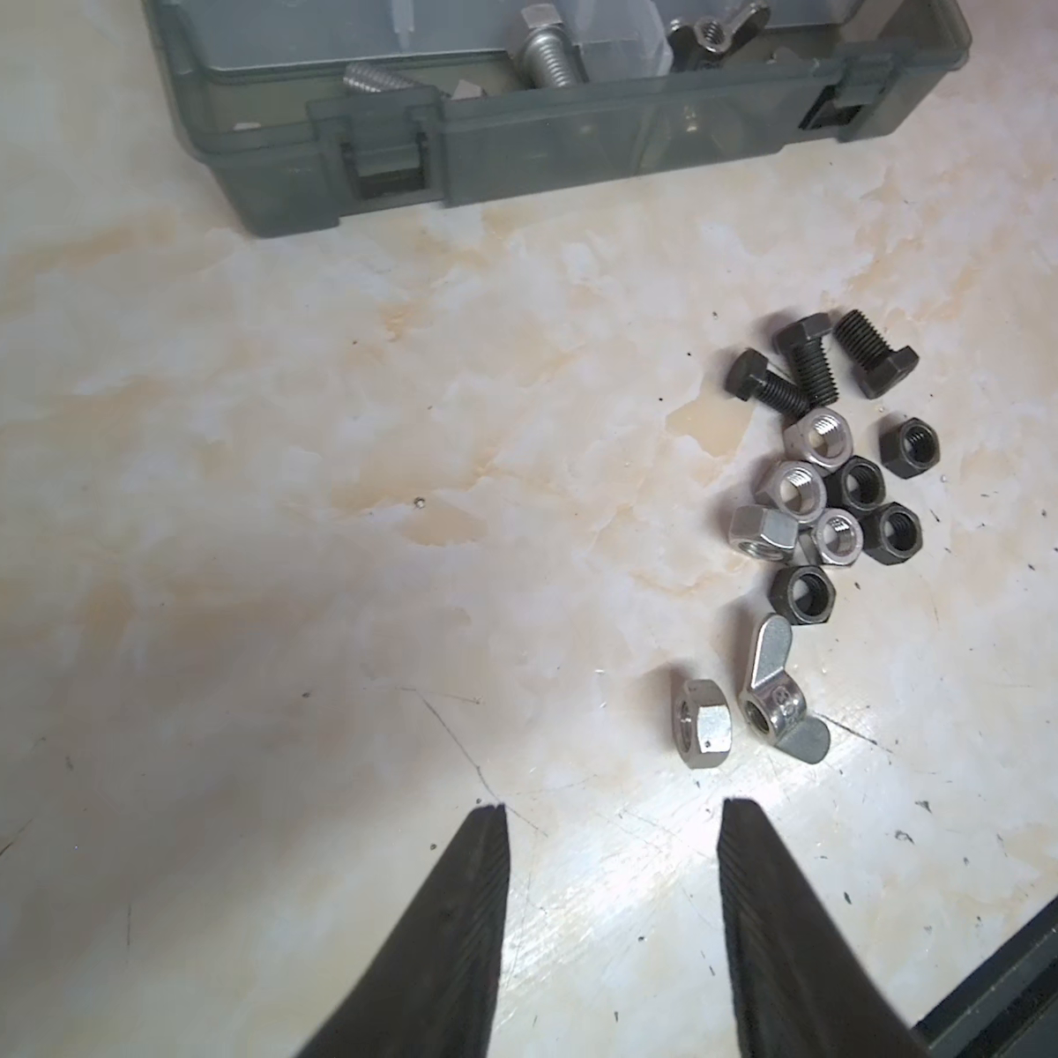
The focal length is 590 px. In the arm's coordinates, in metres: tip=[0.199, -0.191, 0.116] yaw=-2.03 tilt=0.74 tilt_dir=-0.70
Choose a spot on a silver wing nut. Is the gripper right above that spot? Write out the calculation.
Silver wing nut: pixel (774, 706)
Going straight down, the gripper lands at: (532, 751)
Offset right in the picture: about 0.081 m
Offset up in the picture: about 0.012 m
Picture right, in the arm's axes = (cos(yaw), sin(yaw)) = (cos(-2.03), sin(-2.03)) = (-0.443, -0.896)
Picture up, in the arm's axes = (-sin(yaw), cos(yaw)) = (0.896, -0.443)
Move = offset right * picture right + offset up * picture up = 0.081 * (-0.443, -0.896) + 0.012 * (0.896, -0.443) = (-0.025, -0.078) m
New position = tip + move = (0.199, -0.191) + (-0.025, -0.078) = (0.174, -0.269) m
Length of the move = sqrt((-0.025)^2 + (-0.078)^2) = 0.082 m
Lined up (within 0.02 m)? 0.082 >= 0.02, so no
